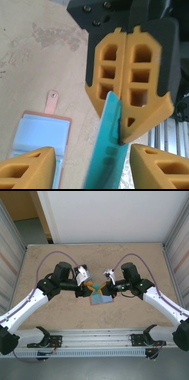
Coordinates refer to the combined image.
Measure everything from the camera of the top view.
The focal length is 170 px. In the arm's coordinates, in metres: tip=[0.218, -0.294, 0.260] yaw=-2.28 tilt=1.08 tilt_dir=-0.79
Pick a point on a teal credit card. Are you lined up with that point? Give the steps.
Teal credit card: pixel (108, 149)
Where the gripper would land if lowered straight down: (91, 151)
Offset right in the image ≈ 0.008 m
Offset up in the image ≈ -0.001 m
Image right, in the arm's axes = (cos(yaw), sin(yaw)) = (cos(-2.28), sin(-2.28)) = (-0.651, -0.759)
Image up, in the arm's axes = (-sin(yaw), cos(yaw)) = (0.759, -0.651)
Move = offset right × image right + offset up × image up = 0.008 × (-0.651, -0.759) + (-0.001) × (0.759, -0.651) = (-0.006, -0.005) m
Target = tip + move = (0.218, -0.294) + (-0.006, -0.005) = (0.212, -0.299) m
Distance to move = √((-0.006)² + (-0.005)²) = 0.008 m
Lined up (within 0.02 m)? 0.008 < 0.02, so yes
